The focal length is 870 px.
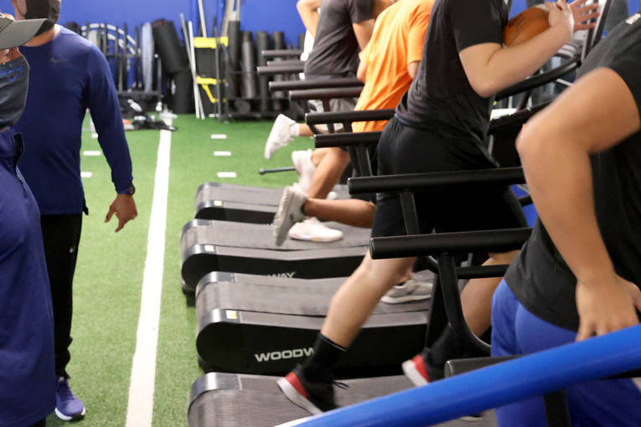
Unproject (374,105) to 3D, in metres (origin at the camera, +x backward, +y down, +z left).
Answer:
(-3.94, -0.48, -0.24)

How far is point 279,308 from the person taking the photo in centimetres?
377

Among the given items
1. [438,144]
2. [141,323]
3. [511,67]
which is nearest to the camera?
[511,67]

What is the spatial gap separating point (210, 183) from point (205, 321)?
2449 mm

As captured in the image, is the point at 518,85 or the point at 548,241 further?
the point at 518,85

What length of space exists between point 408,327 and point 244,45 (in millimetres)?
8002

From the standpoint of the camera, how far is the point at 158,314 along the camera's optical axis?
4375mm

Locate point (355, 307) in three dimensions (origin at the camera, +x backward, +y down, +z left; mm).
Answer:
(-2829, 307, -114)

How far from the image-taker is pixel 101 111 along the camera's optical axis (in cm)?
306

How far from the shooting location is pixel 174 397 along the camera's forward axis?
344 centimetres

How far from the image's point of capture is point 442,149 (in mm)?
2774

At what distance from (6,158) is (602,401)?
1.31 meters

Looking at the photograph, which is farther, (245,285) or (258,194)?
(258,194)

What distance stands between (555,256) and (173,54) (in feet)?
34.7

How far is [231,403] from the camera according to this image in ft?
9.21

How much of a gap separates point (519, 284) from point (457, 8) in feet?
3.53

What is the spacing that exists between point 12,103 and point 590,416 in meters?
1.34

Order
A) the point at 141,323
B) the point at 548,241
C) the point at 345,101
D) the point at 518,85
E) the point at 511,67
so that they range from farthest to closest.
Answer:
1. the point at 345,101
2. the point at 141,323
3. the point at 518,85
4. the point at 511,67
5. the point at 548,241

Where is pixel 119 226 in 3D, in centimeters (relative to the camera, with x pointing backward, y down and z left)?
(-335, 5, 78)

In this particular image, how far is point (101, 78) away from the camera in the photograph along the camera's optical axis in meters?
3.02

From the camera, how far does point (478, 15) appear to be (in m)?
2.39

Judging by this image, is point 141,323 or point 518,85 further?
point 141,323

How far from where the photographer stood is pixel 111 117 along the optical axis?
3096 millimetres
